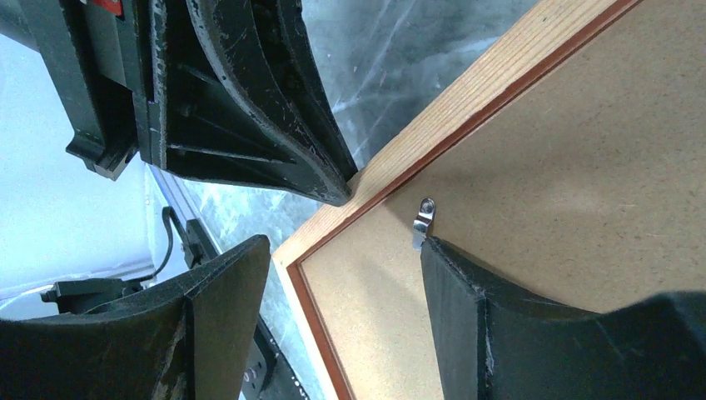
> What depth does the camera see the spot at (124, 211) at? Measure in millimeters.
583 mm
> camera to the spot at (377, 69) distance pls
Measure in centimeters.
17.2 cm
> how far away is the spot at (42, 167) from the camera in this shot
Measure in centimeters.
46.5 cm
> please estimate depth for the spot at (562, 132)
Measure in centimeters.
10.9 cm
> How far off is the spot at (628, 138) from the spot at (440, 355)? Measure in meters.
0.084 m
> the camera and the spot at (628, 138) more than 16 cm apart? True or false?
False
